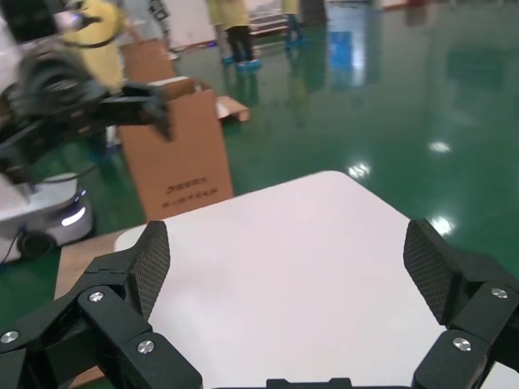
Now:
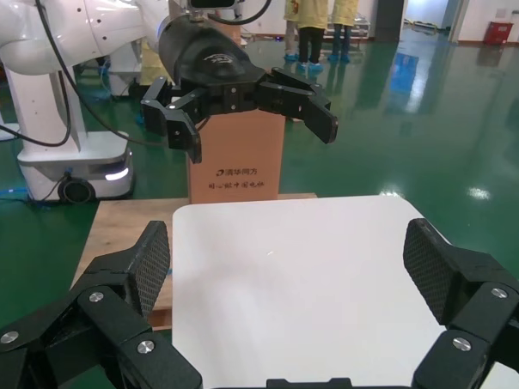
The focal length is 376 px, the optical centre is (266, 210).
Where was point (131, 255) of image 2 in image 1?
on the gripper
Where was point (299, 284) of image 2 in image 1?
[253, 281]
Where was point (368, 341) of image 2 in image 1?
[326, 319]
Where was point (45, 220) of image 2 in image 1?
[11, 280]
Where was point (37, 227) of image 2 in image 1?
[3, 290]
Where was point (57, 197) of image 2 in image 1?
[17, 254]
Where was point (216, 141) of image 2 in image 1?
[159, 160]
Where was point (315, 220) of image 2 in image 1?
[262, 213]
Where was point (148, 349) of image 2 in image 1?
on the gripper
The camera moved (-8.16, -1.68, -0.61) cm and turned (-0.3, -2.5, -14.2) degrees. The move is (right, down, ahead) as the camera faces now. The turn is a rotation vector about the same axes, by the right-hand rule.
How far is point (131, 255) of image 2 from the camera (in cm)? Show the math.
In image 1: it moves with the camera, so can't triangulate
Depth by eye ≈ 12.1 cm
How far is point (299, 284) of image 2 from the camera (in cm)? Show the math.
In image 1: (253, 281)
Lens distortion: small
Without the rotation = (253, 281) rotated by (0.3, 2.5, 14.2) degrees = (253, 276)
Disparity in x = 253 - 299 = -46 px
Pixels from centre = 253 - 266 = -13 px
Depth = (focal length · move right - pixels from centre · move ahead) / disparity = (376 · (-8.16) - (-13) · (-0.61)) / (-46) = (-3068.16 - 7.93) / (-46) = -3076.09 / (-46) = 66.9 cm
